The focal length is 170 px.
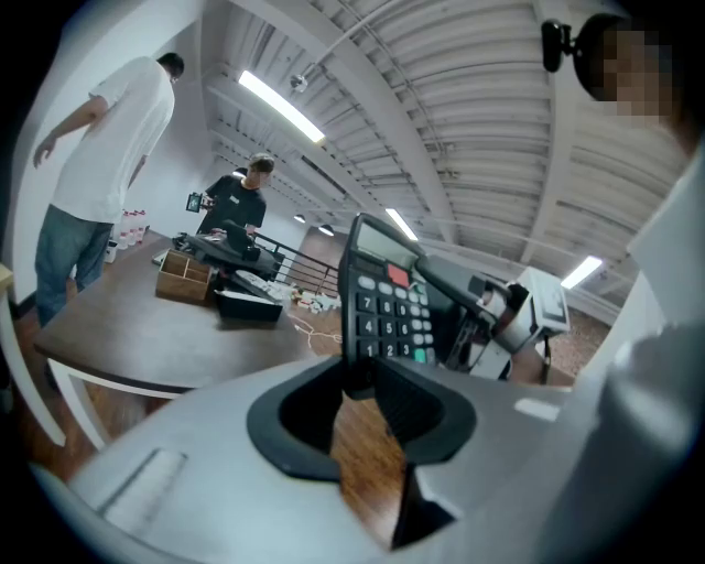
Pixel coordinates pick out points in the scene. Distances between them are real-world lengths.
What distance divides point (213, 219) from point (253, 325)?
0.988 metres

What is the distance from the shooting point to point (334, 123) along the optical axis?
6.146ft

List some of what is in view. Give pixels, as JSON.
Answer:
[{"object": "keys", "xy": [389, 327]}]

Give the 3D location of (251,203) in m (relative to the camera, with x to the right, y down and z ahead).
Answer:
(-0.762, -0.560, 1.090)

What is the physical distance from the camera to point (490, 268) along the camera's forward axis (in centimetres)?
293.3

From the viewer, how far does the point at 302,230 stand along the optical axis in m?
5.599

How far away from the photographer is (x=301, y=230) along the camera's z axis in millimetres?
5578

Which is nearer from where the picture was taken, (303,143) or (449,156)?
(449,156)

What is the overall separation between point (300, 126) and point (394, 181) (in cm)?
184.1

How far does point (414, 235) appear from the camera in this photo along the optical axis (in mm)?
3192

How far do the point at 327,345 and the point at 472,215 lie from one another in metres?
3.219

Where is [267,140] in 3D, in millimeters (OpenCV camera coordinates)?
(-1844, -2959, 2767)

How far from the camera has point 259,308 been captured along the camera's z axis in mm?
599

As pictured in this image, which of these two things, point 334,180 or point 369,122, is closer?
point 369,122

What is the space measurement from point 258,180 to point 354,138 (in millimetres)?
1846

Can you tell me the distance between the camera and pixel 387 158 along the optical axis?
2191 millimetres

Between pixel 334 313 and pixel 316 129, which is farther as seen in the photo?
pixel 334 313

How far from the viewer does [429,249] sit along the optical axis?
156.91 inches
